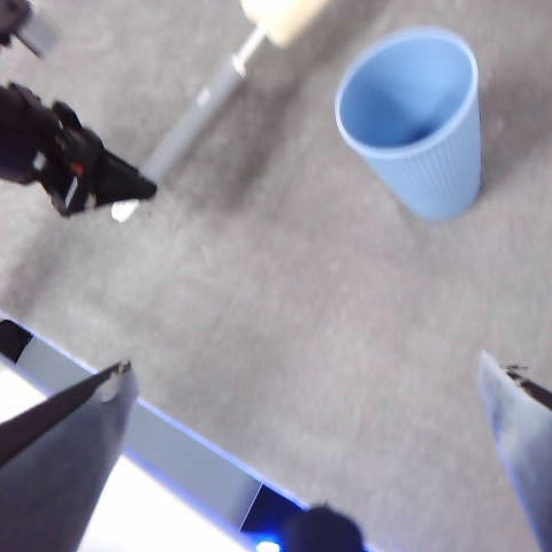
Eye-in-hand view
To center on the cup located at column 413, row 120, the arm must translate right.
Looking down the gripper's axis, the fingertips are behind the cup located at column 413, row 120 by 26.6 cm.
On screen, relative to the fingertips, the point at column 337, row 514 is lower.
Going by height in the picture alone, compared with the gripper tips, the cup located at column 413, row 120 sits higher.
